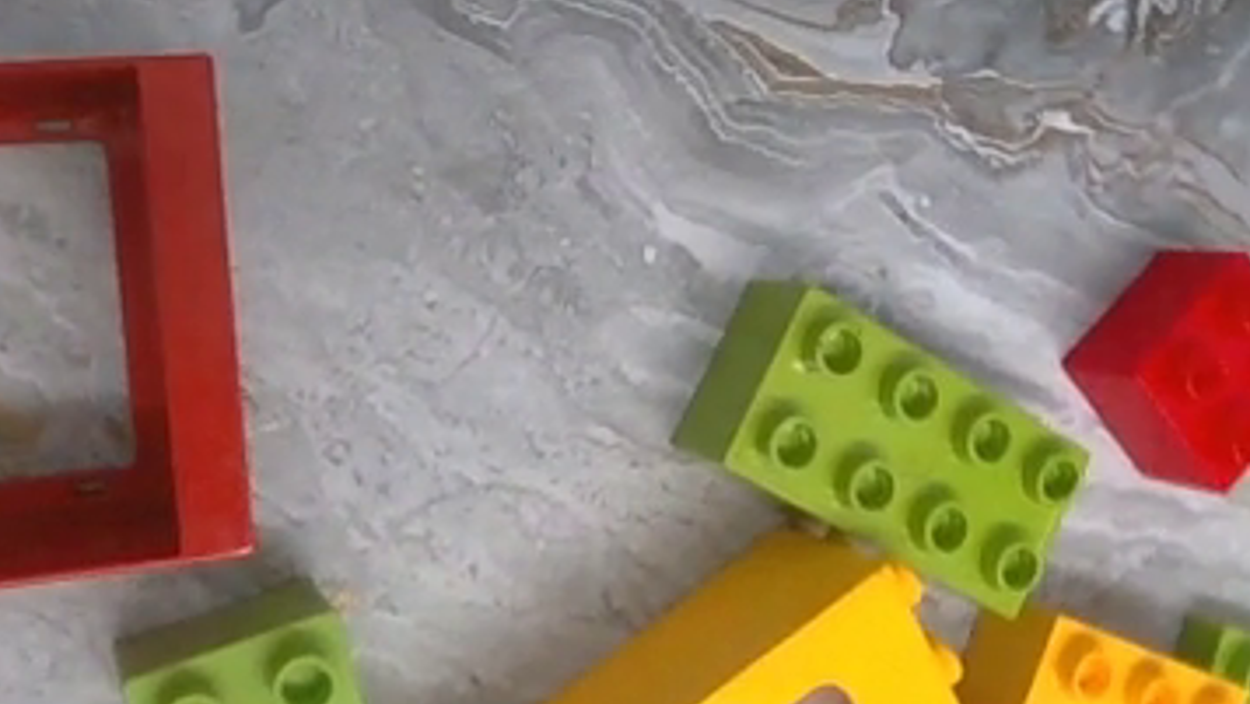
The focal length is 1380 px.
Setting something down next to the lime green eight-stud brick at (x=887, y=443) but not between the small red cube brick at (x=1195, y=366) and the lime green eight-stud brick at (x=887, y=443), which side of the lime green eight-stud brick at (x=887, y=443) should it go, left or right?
Left
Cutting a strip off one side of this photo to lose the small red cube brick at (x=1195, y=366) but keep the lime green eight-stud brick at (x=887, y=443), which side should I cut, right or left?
Right
